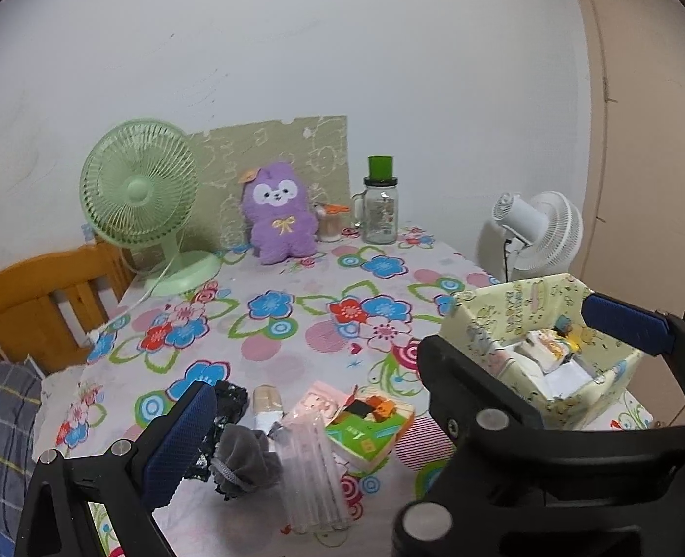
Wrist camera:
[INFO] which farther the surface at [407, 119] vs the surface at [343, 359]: surface at [407, 119]
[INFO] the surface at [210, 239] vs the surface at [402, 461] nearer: surface at [402, 461]
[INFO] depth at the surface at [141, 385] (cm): 30
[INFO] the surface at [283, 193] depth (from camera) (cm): 59
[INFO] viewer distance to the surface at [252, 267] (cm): 58
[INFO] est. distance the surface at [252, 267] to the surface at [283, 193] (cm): 16
